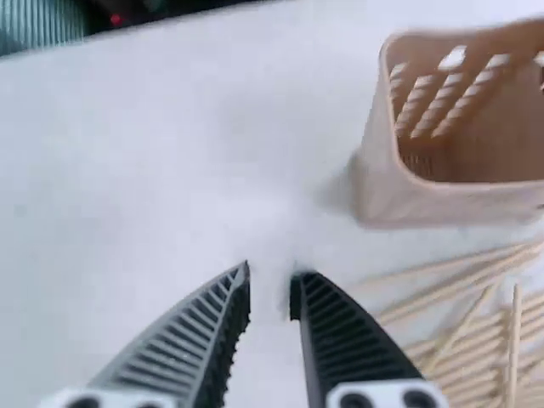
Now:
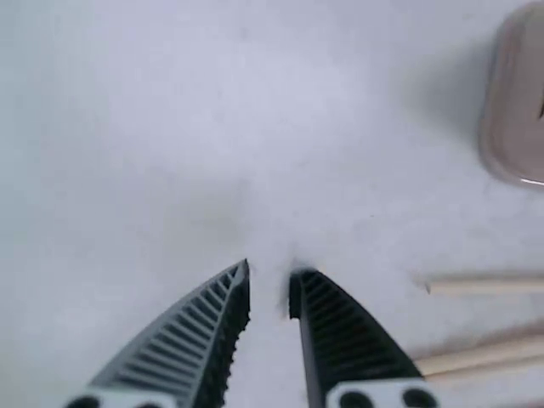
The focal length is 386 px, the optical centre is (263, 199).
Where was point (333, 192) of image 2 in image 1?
[279, 243]
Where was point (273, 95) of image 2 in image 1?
[239, 203]
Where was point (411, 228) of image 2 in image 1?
[323, 252]
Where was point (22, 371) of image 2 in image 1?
hidden
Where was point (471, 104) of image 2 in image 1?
[335, 185]
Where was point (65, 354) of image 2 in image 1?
hidden
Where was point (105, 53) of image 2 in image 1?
[157, 203]
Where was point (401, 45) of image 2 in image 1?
[294, 166]
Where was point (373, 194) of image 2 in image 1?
[299, 239]
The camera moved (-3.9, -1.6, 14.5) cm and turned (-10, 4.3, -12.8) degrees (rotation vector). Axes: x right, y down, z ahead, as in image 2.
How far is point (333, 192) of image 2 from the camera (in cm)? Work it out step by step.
Same point in image 1: (279, 243)
Lens distortion: small
Without the rotation = (279, 243) rotated by (10, -4.3, 12.8) degrees = (248, 175)
Shift in x = 248 − 333 = -85 px
Pixels from centre = 248 − 263 = -15 px
Depth = (focal length × move right − pixels from centre × move ahead) ÷ shift = (386 × (-3.9) − (-15) × 14.5) ÷ (-85) = (-1505.4 − (-217.5)) ÷ (-85) = -1287.9 ÷ (-85) = 15.2 cm
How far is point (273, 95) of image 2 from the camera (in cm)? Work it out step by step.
Same point in image 1: (239, 203)
Lens distortion: small
Without the rotation = (239, 203) rotated by (10, -4.3, 12.8) degrees = (217, 126)
Shift in x = 217 − 273 = -56 px
Pixels from centre = 217 − 263 = -46 px
Depth = (focal length × move right − pixels from centre × move ahead) ÷ shift = (386 × (-3.9) − (-46) × 14.5) ÷ (-56) = (-1505.4 − (-667)) ÷ (-56) = -838.4 ÷ (-56) = 15.0 cm
